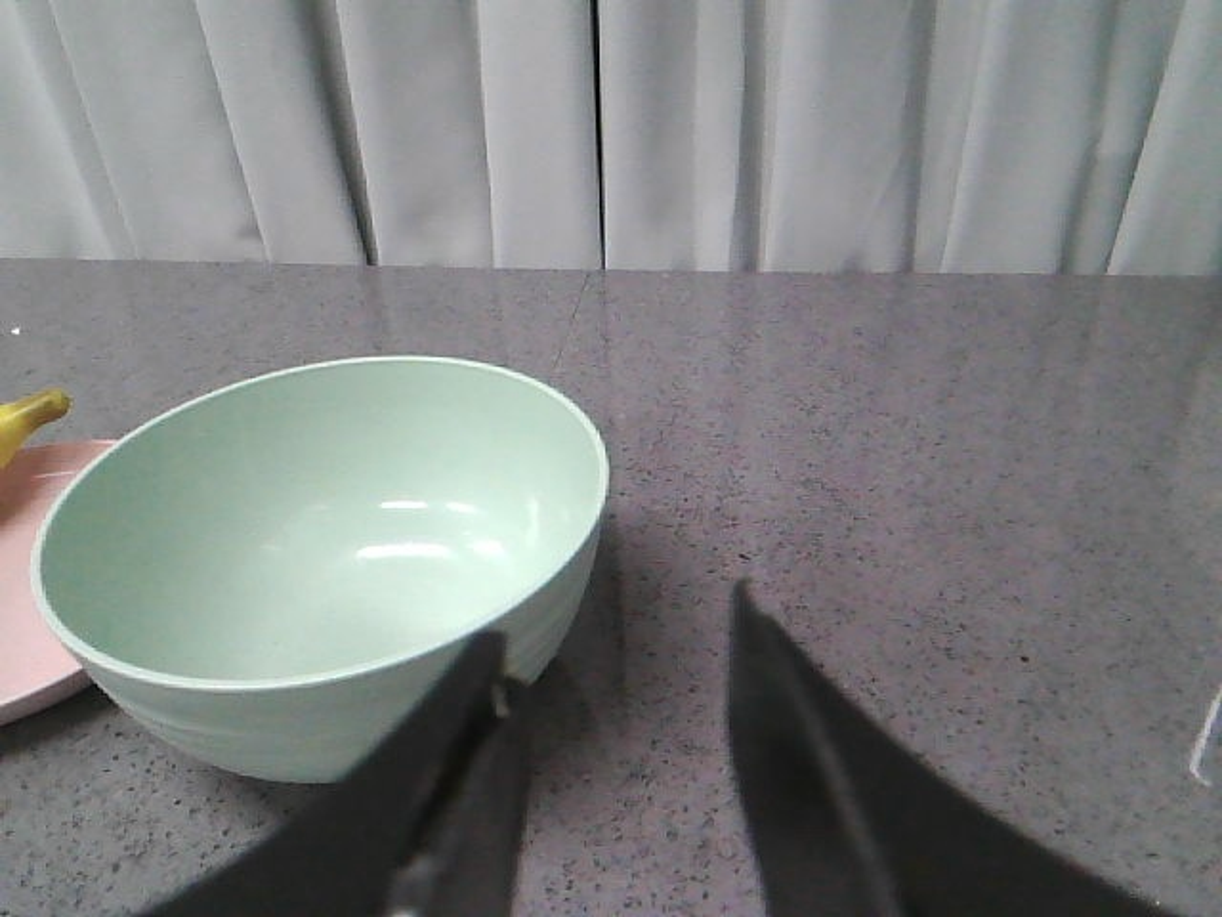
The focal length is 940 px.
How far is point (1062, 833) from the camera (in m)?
0.320
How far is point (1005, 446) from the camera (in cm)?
52.4
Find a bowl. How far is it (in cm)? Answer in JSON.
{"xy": [281, 554], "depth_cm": 41.6}
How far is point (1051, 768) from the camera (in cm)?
34.3
